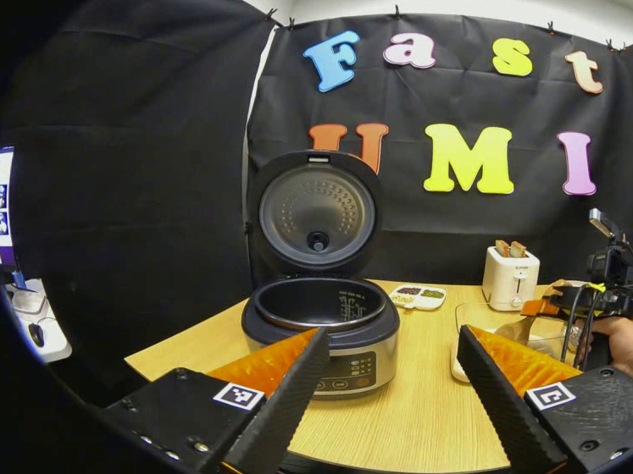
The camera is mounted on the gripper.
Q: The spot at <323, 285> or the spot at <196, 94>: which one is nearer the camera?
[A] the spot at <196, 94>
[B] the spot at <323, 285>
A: [B]
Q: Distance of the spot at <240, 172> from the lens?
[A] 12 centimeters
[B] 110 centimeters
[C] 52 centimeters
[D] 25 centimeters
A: [B]
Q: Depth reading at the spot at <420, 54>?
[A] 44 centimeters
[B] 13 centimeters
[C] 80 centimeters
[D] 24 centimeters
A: [C]
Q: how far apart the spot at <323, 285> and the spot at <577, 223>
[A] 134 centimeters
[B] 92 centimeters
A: [B]
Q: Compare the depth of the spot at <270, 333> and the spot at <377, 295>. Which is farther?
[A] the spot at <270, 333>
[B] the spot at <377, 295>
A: [B]
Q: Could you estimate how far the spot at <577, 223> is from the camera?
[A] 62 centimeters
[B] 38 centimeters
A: [A]
